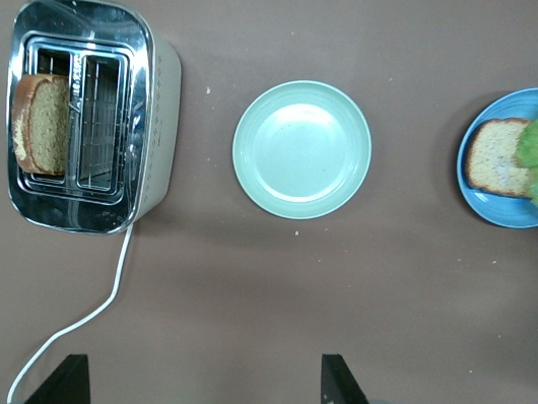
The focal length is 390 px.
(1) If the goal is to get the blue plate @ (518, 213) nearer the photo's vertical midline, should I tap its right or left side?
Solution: right
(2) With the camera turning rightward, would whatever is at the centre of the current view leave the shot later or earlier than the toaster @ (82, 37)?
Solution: later
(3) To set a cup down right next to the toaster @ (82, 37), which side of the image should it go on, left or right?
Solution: left
